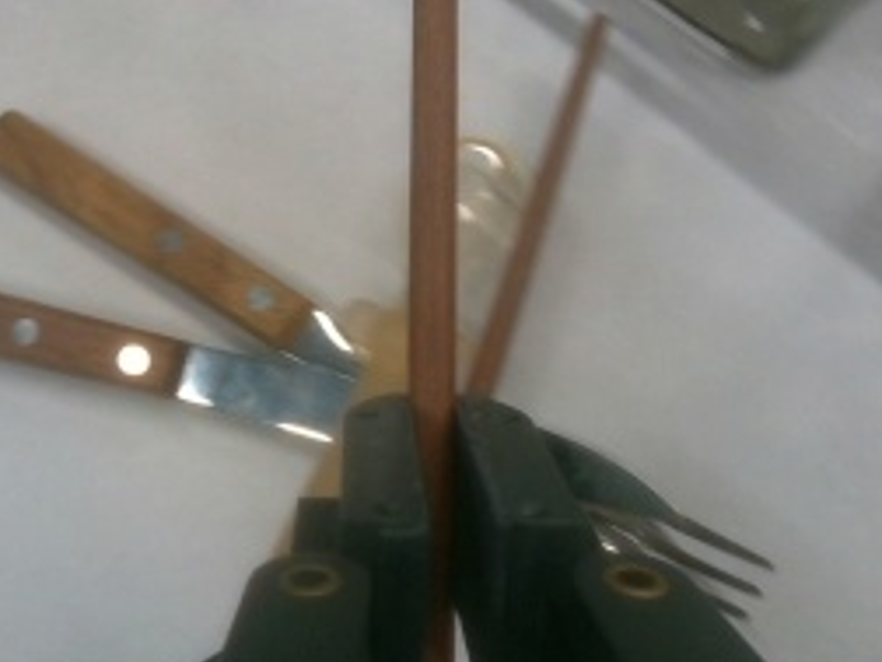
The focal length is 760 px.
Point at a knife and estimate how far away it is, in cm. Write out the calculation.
Position in the image: (278, 394)
Endpoints: (67, 374), (81, 316)
Span in the image = sqrt((81 - 67)^2 + (374 - 316)^2) = 60 px
Physical span: about 1.3 cm
Depth = focal length * physical span / span in the image = 760 * 1.3 / 60 = 16.5 cm
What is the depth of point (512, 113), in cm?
18.9
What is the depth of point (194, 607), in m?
0.16
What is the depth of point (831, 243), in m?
0.17
